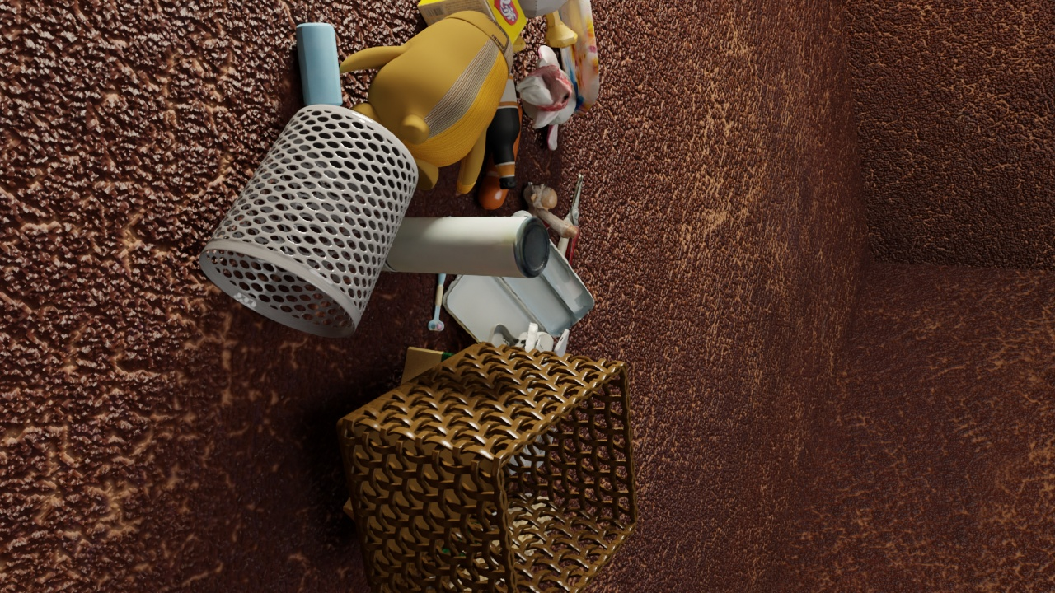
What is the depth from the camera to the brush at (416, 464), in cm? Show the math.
Edges: (470, 346), (469, 557)
Physical size across the line of sight ≈ 27.7 cm
Size in pixels = √((470 − 469)² + (557 − 346)²) = 211 px
Focal length ≈ 760 px
Depth = focal length × physical size ÷ size in pixels = 760 × 27.7 ÷ 211 = 99.8 cm
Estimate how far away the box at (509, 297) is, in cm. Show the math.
Edges: (443, 300), (594, 300)
Physical size across the line of sight ≈ 21.9 cm
Size in pixels = 594 − 443 = 151 px
Depth = focal length × physical size ÷ size in pixels = 760 × 21.9 ÷ 151 = 110.2 cm
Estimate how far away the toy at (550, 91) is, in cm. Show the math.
Edges: (540, 46), (554, 150)
Physical size across the line of sight ≈ 15.4 cm
Size in pixels = √((554 − 540)² + (150 − 46)²) = 105 px
Depth = focal length × physical size ÷ size in pixels = 760 × 15.4 ÷ 105 = 111.5 cm
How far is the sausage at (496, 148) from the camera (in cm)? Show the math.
Edges: (509, 98), (491, 210)
Physical size across the line of sight ≈ 16.2 cm
Size in pixels = √((509 − 491)² + (210 − 98)²) = 113 px
Depth = focal length × physical size ÷ size in pixels = 760 × 16.2 ÷ 113 = 109.0 cm
